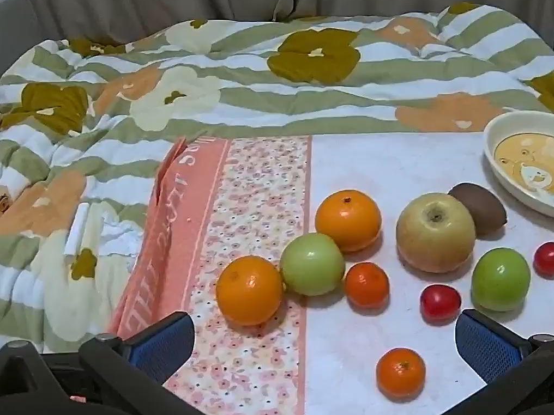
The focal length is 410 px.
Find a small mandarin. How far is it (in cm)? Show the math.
Position in the image: (400, 372)
Opposite edges: (375, 375), (426, 375)
Apparent span = 426 − 375 = 51 px
Real span ≈ 3.6 cm
Depth = focal length × real span ÷ apparent span = 410 × 3.6 ÷ 51 = 28.9 cm
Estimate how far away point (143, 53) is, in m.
1.29
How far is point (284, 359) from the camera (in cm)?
31.4
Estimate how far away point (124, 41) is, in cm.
137.8
